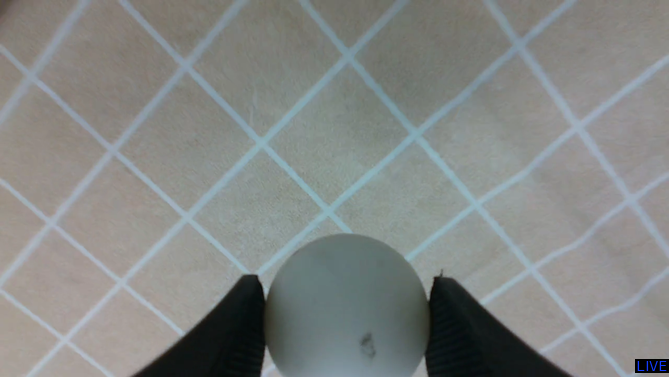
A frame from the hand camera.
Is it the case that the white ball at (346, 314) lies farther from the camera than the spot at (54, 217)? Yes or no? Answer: No
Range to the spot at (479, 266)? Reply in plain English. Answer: About 19.7 cm from the camera.
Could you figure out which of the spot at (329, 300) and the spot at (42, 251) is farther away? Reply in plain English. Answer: The farther one is the spot at (42, 251).
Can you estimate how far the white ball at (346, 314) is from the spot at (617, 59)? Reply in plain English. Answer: Straight line: 13.8 cm.
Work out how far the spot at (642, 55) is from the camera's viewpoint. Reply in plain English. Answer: 16.3 cm, roughly.
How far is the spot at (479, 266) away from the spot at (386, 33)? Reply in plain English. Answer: The distance is about 10.1 cm.
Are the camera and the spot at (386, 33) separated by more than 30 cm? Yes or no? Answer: No
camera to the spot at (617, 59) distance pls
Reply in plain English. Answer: Roughly 16.4 cm from the viewpoint.
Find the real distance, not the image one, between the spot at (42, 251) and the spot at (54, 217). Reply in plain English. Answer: Straight line: 1.9 cm.
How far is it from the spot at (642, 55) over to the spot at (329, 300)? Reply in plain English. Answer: Estimated: 14.4 cm.
